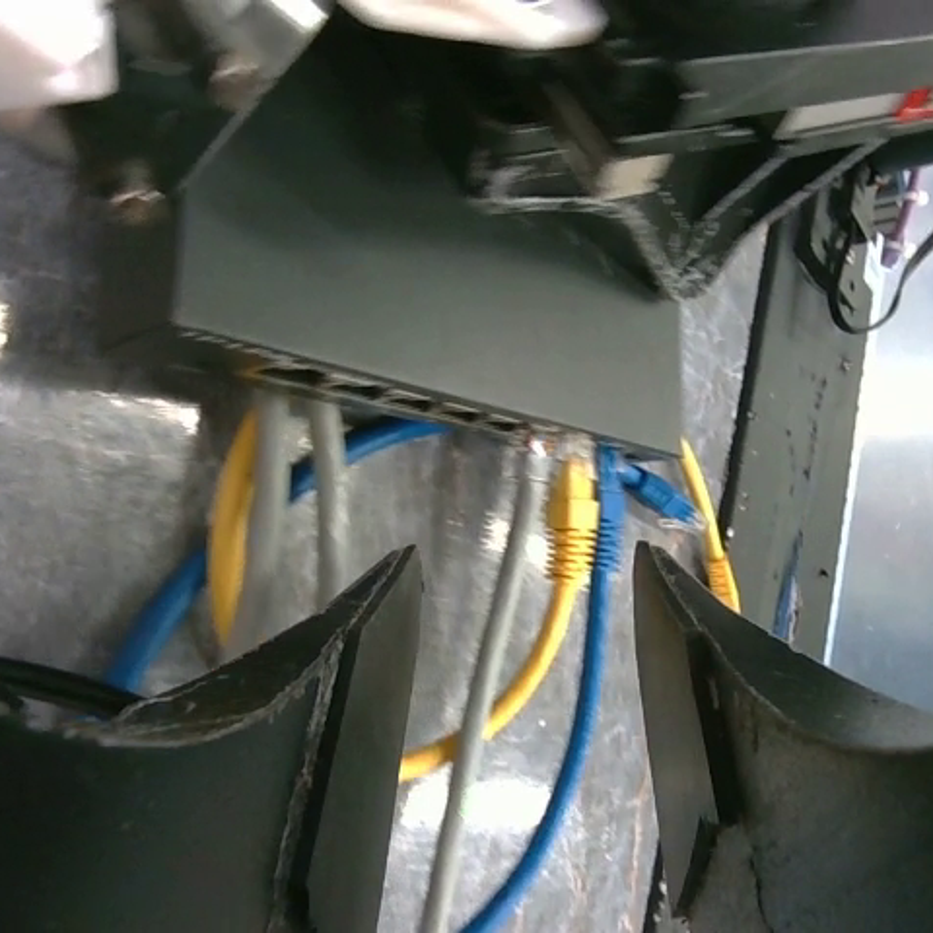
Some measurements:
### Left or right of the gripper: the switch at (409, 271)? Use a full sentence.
Measured against the claw, the switch at (409, 271) lies left.

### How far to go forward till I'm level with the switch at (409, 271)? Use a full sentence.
The approach depth from the fingertips to the switch at (409, 271) is about 4.1 cm.

